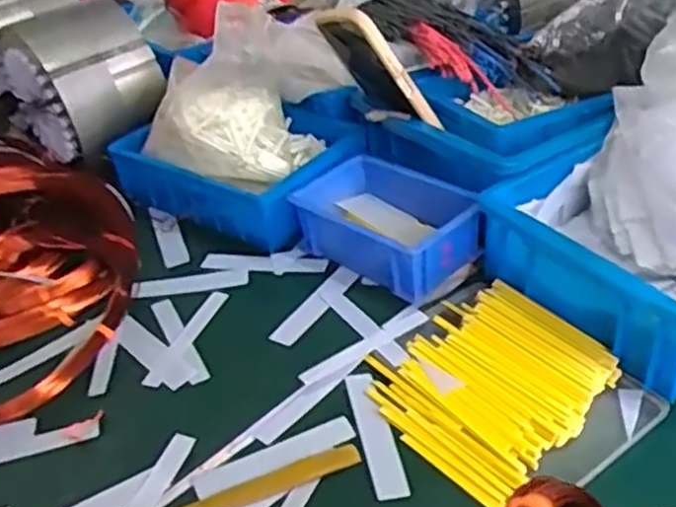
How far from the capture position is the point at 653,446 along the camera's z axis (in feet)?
1.59

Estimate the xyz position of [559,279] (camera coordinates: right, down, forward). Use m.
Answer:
(0.161, 0.019, 0.557)

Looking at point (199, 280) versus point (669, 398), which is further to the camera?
point (199, 280)

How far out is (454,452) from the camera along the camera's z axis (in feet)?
1.62

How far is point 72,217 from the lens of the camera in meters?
0.72

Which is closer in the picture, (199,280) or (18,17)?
(199,280)

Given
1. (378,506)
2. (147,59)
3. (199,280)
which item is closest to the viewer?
(378,506)

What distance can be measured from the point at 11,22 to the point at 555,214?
0.58 metres

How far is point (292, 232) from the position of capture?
0.69 metres

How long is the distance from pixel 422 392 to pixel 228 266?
0.23m

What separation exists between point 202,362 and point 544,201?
29.7 cm

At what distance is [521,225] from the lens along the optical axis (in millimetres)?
571

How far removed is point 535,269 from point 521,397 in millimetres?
108

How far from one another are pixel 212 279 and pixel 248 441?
7.51 inches

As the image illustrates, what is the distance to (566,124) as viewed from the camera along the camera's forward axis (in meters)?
0.66

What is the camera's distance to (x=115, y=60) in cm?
76.0

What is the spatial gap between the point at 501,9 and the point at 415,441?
0.58 metres

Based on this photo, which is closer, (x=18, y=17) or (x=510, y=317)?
(x=510, y=317)

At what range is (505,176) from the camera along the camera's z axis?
615 mm

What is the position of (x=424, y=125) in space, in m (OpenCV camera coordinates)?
(0.075, -0.109, 0.666)

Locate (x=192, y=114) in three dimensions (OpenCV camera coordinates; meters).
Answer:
(-0.127, -0.121, 0.699)

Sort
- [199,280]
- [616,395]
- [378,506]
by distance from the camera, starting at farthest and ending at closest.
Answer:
1. [199,280]
2. [616,395]
3. [378,506]

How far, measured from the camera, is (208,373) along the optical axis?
0.58 m
